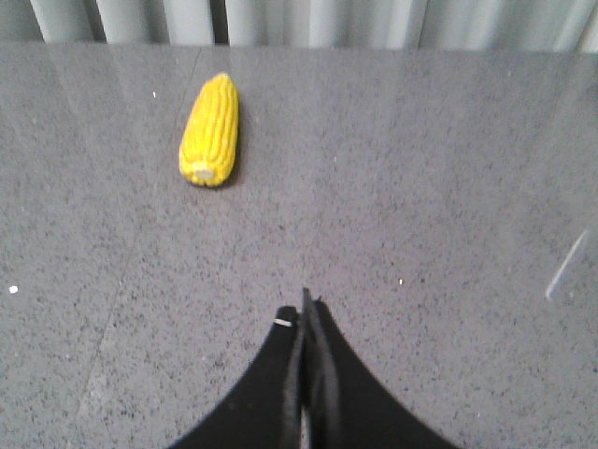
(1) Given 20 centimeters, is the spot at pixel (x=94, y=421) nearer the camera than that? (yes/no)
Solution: no
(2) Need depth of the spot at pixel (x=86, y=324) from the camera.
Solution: I'd estimate 33.5 centimeters.
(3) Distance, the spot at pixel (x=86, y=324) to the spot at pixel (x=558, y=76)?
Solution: ~63.1 centimeters
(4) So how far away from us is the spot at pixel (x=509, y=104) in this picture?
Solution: About 56.2 centimeters.
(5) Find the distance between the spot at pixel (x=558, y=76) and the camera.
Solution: About 61.7 centimeters from the camera.
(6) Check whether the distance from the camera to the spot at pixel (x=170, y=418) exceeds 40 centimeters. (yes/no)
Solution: no
